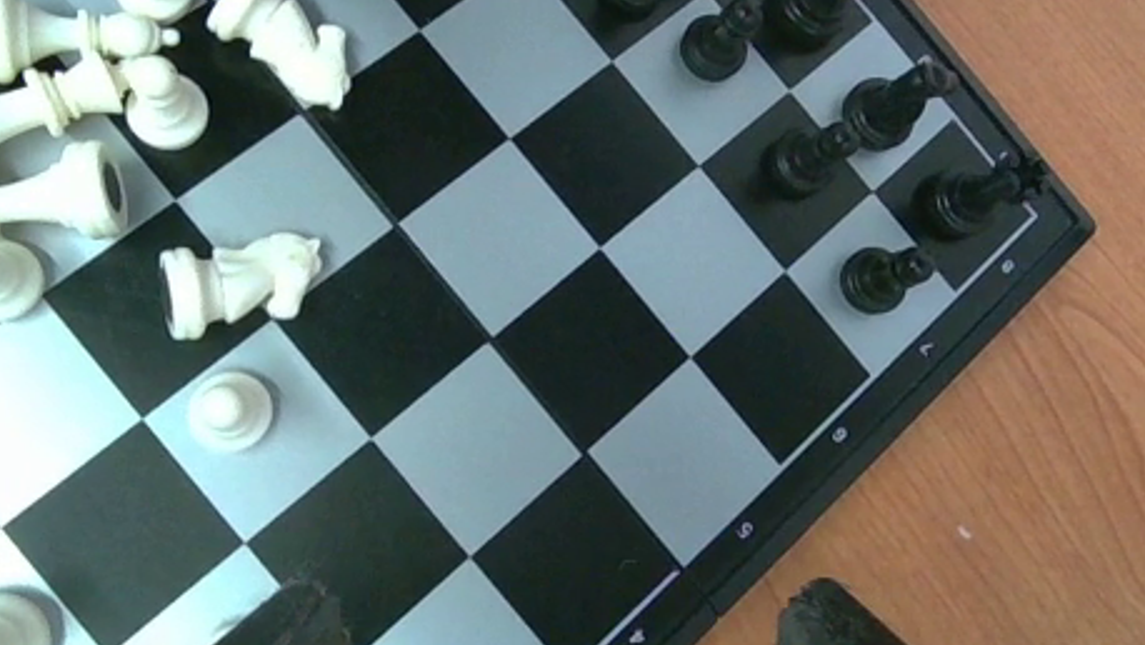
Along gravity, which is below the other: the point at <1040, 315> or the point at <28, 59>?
The point at <1040, 315>

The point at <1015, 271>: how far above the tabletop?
Approx. 1.6 cm

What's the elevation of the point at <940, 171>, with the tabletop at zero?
Approx. 1.8 cm

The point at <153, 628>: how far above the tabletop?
Approx. 1.7 cm

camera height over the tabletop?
Approx. 22.3 cm

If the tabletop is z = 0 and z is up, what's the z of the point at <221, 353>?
Approx. 1.7 cm

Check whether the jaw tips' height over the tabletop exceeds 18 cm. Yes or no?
No

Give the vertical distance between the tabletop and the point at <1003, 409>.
Approx. 0.0 cm

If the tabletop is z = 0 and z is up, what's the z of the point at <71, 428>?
Approx. 1.7 cm

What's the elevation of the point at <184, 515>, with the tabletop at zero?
Approx. 1.7 cm

